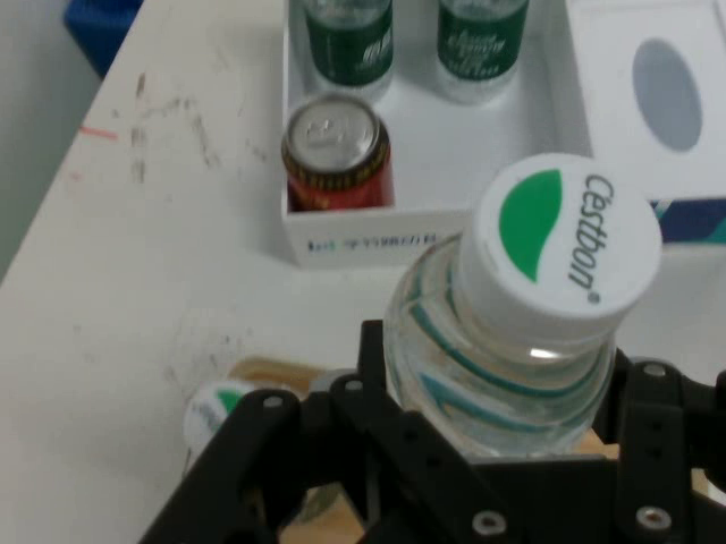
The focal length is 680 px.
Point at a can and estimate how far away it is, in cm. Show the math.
Pixel: (336, 142)
Endpoints: (334, 94), (339, 208)
Size in pixels = sqrt((339 - 334)**2 + (208 - 94)**2) = 114 px
Actual size ~ 6.6 cm
Distance = focal length * actual size / size in pixels = 680 * 6.6 / 114 = 39.4 cm
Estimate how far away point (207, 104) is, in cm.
54.3
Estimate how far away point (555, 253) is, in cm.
12.5
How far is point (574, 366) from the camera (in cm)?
14.4
